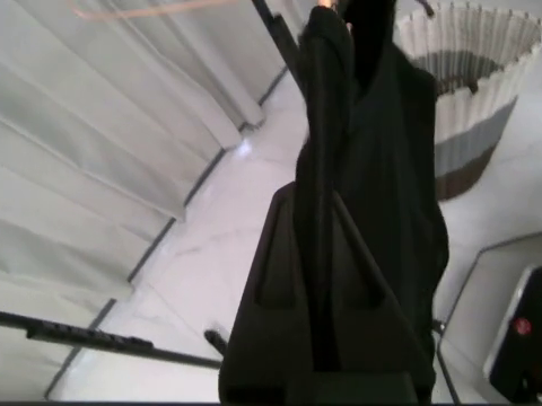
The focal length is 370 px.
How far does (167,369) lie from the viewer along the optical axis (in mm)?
1301

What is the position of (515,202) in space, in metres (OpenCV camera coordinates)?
(0.712, -0.002, 1.061)

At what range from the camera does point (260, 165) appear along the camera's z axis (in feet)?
5.108

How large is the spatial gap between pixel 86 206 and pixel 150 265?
37.3 centimetres

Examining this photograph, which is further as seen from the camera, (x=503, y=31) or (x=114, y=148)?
(x=114, y=148)

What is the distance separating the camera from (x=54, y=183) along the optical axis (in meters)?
1.229

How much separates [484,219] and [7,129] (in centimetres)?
142.8

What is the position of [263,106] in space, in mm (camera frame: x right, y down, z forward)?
(-34, -447, 1706)

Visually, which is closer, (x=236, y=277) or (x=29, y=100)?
(x=29, y=100)

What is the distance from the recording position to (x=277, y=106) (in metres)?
1.674

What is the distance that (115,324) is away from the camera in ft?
4.909

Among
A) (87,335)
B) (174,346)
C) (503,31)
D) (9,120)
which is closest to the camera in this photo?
(87,335)

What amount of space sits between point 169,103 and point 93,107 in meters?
0.287

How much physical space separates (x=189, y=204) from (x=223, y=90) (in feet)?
1.667

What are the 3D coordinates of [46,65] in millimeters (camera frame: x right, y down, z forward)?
(-659, -404, 1074)

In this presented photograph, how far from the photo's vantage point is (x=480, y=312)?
75.6 centimetres

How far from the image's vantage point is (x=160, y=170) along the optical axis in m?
1.513

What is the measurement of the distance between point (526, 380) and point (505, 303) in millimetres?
142

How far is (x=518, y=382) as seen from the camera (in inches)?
27.06

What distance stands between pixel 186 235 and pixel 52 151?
0.593 meters

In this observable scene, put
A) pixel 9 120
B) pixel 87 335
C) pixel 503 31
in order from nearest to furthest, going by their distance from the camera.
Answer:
1. pixel 87 335
2. pixel 503 31
3. pixel 9 120

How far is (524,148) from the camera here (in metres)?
1.117

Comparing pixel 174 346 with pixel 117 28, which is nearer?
pixel 117 28
